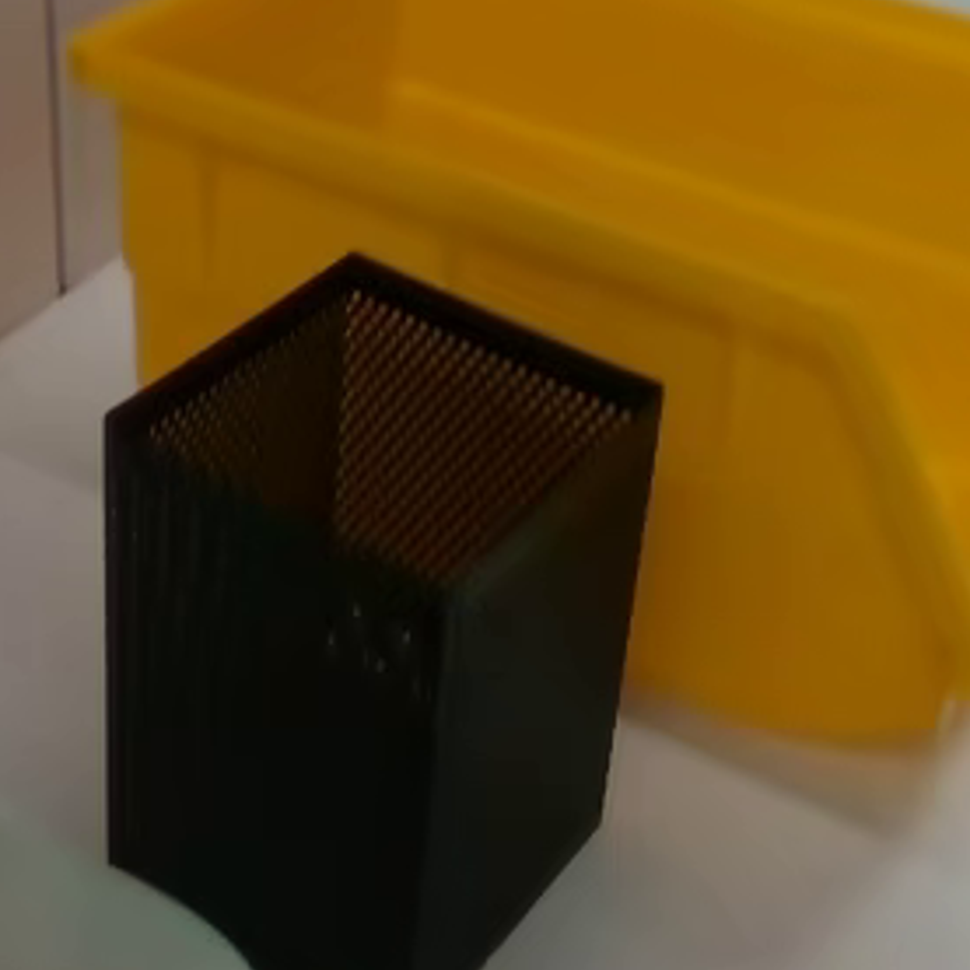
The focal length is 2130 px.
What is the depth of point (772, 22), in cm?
52.0
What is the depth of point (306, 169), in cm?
43.5
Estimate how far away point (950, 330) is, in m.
0.527
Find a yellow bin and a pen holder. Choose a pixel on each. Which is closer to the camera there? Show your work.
Yellow bin: at (635, 257), depth ≈ 40.6 cm
Pen holder: at (376, 681), depth ≈ 34.8 cm
Compare the depths: 34.8 < 40.6
Answer: pen holder
